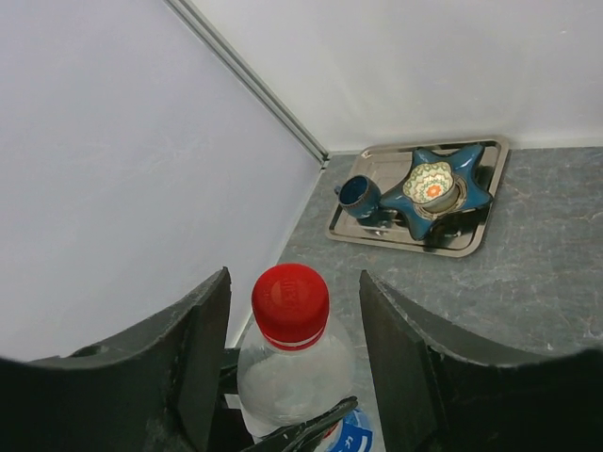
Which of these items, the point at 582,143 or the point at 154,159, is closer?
the point at 582,143

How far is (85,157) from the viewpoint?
0.68 meters

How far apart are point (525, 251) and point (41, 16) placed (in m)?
0.87

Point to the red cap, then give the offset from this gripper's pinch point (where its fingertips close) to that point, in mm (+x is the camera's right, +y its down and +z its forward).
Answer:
(290, 299), offset (-2, 8, -2)

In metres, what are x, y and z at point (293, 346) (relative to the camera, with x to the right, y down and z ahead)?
(-0.003, 0.052, 0.159)

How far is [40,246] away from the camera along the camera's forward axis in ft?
2.12

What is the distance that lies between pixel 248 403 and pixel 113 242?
61.7 centimetres

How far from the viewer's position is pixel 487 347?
2.89 inches

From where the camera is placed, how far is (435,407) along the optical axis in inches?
2.66

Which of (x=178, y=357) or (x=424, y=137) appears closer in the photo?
(x=178, y=357)

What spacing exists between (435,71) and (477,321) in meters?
0.42

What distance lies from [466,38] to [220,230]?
2.051 ft

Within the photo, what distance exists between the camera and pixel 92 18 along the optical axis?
0.66 m

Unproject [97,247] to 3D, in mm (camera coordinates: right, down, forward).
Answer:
(-390, 39, 706)

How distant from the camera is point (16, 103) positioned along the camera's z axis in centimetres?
60.3

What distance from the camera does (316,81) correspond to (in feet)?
2.62

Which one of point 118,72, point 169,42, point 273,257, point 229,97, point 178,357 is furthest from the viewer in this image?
point 273,257

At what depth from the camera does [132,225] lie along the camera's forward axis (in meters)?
0.74
